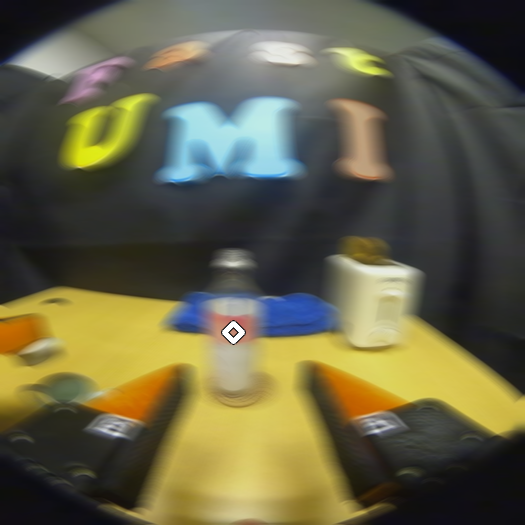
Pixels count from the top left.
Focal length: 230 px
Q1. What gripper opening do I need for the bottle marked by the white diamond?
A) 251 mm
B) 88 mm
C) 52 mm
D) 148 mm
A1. C)

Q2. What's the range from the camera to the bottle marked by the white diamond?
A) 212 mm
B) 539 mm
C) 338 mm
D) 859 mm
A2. A)

